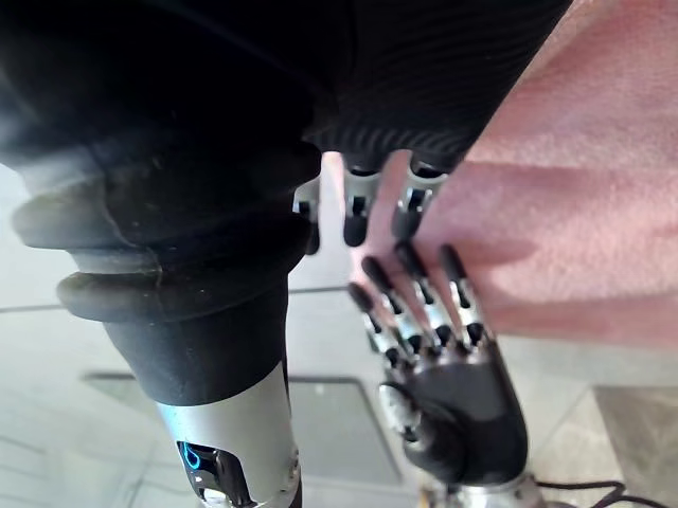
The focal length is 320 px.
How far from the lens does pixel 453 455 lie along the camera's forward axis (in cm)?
24.9

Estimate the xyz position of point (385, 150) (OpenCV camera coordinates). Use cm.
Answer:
(1.6, -3.5, 9.7)

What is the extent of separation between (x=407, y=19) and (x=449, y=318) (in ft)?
0.85

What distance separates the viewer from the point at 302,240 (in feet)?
0.23

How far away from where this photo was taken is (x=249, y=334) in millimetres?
73

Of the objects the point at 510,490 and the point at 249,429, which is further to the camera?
the point at 510,490

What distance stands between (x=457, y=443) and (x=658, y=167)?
0.24 meters

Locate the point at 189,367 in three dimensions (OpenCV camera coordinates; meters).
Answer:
(-0.031, 0.022, 0.070)

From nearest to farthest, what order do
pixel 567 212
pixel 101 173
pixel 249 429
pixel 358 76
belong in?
pixel 101 173 → pixel 358 76 → pixel 249 429 → pixel 567 212

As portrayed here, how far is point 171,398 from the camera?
76 millimetres

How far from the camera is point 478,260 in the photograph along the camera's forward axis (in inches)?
11.37

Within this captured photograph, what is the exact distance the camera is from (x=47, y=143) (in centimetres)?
4.1

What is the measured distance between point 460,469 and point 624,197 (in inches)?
9.36

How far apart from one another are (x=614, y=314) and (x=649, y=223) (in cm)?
11.8

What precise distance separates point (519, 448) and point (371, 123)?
28.7 cm

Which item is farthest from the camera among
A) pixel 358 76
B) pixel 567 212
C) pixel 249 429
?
pixel 567 212

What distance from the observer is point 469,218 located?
25.9 cm

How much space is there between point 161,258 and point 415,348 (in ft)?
0.85

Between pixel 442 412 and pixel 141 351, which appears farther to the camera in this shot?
pixel 442 412

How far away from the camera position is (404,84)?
6.8cm

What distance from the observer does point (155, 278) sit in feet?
0.18

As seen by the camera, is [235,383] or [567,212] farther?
[567,212]

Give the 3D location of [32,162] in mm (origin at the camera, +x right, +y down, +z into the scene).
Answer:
(-41, -15, 44)
